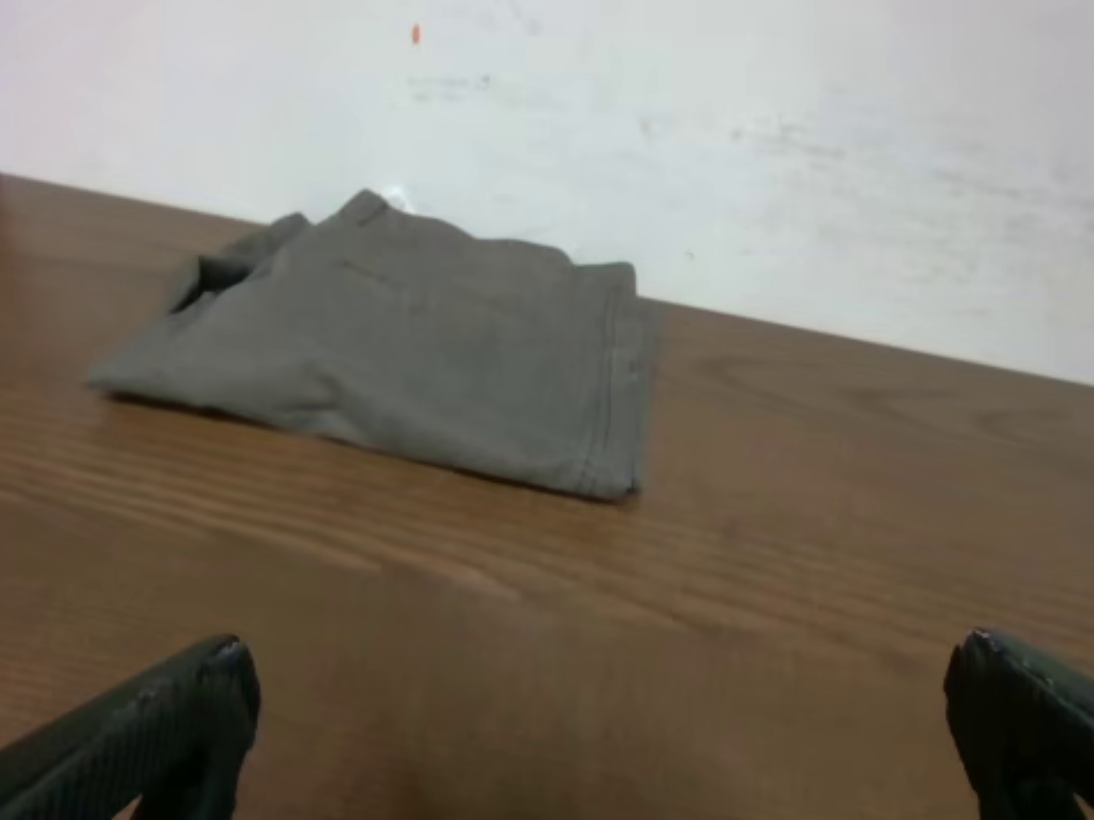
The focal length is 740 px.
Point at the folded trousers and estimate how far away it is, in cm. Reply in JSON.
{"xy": [406, 342], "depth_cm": 42.5}
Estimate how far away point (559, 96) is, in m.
0.54
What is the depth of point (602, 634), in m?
0.31
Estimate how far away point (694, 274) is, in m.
0.60
